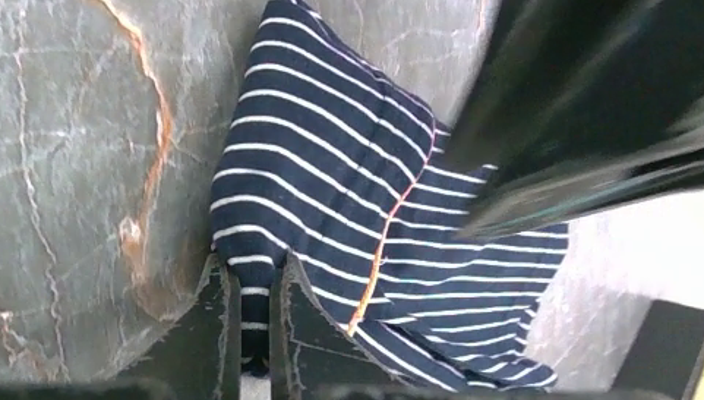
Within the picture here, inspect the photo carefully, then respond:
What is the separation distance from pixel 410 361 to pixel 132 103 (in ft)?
0.42

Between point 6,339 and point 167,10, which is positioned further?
point 167,10

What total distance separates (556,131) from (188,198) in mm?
83

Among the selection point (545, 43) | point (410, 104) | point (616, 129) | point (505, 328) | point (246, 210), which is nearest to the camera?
point (616, 129)

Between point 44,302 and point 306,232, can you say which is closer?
point 44,302

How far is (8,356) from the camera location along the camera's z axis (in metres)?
0.12

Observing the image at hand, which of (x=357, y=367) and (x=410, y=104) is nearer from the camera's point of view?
(x=357, y=367)

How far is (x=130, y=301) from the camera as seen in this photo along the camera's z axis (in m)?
0.14

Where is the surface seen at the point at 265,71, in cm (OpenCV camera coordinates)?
(-2.2, -3.2, 15.8)

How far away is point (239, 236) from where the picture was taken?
147 mm

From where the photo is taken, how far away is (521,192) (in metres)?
0.12

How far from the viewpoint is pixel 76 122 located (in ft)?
0.40

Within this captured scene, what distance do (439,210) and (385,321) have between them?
1.65 inches

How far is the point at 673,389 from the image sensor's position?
1.575 feet

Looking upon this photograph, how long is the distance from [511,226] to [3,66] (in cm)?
10.7

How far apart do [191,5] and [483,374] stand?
0.18 meters

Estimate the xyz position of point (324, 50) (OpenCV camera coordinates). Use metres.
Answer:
(-0.008, -0.040, 0.171)

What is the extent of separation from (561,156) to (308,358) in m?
0.06

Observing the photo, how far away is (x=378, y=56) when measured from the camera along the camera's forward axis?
20.4cm

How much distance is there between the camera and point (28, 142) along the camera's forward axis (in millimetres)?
115

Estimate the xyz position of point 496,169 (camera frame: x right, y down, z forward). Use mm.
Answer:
(28, -6, 131)

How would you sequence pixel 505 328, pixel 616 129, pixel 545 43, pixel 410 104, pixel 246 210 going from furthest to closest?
pixel 505 328 > pixel 410 104 > pixel 246 210 > pixel 545 43 > pixel 616 129

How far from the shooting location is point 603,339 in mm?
458
